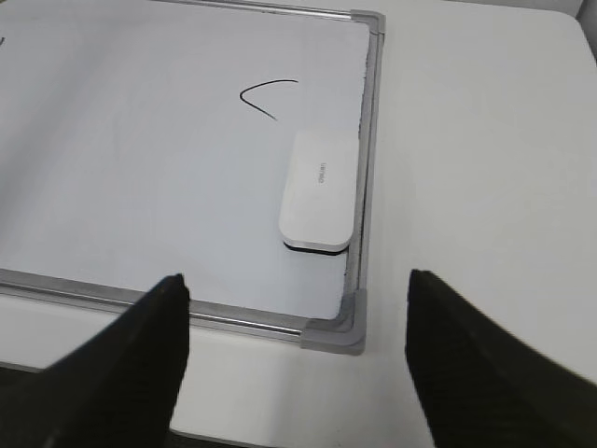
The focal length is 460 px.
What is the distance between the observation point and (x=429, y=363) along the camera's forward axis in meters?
0.10

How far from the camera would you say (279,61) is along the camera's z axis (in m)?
0.57

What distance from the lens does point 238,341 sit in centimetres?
35.0

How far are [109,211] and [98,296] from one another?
0.09 m

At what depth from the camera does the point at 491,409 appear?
7.4 centimetres

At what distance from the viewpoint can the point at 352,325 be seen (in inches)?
13.53

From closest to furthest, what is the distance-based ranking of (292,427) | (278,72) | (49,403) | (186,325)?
(49,403), (186,325), (292,427), (278,72)

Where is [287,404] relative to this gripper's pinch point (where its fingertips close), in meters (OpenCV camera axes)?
(-0.008, 0.113, 0.201)

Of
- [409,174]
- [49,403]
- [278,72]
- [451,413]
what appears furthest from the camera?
[278,72]

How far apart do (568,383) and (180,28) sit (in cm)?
63.0

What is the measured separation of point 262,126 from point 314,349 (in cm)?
24.7

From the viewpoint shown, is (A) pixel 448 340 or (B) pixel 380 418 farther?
(B) pixel 380 418

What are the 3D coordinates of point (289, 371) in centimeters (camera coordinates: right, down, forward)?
(-0.8, 12.1, 33.6)

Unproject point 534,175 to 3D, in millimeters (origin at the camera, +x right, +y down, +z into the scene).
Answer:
(232, -31, 459)

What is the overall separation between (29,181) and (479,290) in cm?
41.9

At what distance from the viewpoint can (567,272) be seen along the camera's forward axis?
39.0 cm

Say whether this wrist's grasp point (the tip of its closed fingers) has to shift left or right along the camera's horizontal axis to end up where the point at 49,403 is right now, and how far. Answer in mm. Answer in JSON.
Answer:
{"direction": "left", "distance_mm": 35}

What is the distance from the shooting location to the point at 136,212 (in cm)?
41.6

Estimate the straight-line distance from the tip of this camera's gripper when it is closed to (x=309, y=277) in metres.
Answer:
0.25

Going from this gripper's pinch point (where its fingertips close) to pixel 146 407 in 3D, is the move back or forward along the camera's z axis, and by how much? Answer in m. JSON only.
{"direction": "back", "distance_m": 0.032}

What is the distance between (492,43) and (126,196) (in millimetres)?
495

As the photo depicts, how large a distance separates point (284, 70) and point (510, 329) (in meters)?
0.37

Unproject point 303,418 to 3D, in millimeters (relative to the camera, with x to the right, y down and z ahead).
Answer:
(2, 145, 317)

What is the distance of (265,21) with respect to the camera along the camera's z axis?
62.5cm

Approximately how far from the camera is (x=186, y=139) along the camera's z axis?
0.48 metres

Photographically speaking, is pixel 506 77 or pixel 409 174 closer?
pixel 409 174
